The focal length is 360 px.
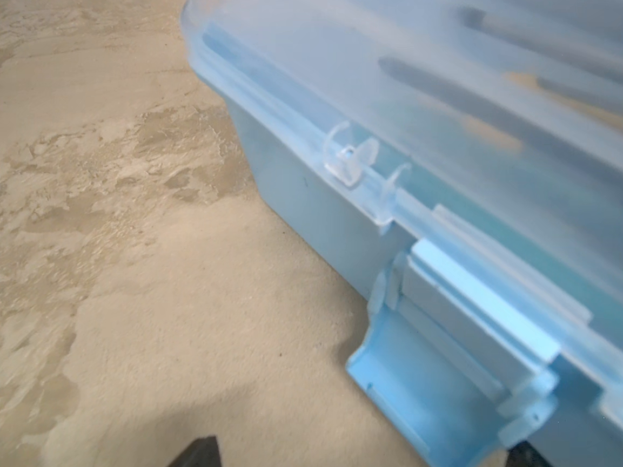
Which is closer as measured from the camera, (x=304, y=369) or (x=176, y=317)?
(x=304, y=369)

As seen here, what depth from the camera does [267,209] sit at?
184 millimetres

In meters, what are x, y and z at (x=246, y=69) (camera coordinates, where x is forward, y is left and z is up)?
(0.108, 0.017, 0.043)

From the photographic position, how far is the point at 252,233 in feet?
0.579

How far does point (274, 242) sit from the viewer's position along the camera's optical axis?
0.172 m

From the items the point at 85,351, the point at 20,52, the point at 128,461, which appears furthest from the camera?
the point at 20,52

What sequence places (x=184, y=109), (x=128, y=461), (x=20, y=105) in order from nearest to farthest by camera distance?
1. (x=128, y=461)
2. (x=184, y=109)
3. (x=20, y=105)

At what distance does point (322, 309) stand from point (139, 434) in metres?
0.075

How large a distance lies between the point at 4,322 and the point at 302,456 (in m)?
0.136

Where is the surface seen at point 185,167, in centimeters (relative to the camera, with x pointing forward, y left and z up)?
(21.0, 6.6, 3.3)

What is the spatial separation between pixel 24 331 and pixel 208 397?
0.086 m

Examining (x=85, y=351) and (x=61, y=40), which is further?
(x=61, y=40)

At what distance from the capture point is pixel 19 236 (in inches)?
7.69

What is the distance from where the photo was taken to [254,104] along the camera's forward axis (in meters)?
0.101

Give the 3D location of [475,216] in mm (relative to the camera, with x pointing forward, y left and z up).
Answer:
(72, -34, 3)

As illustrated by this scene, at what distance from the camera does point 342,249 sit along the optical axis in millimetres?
134

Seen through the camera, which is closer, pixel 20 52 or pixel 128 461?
pixel 128 461

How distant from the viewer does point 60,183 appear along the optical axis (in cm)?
21.4

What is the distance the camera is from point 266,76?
0.342 ft

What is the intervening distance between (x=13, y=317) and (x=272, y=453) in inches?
4.91

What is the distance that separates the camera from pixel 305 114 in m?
0.096

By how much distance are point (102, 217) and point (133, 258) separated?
34 mm

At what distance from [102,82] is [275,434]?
250 millimetres
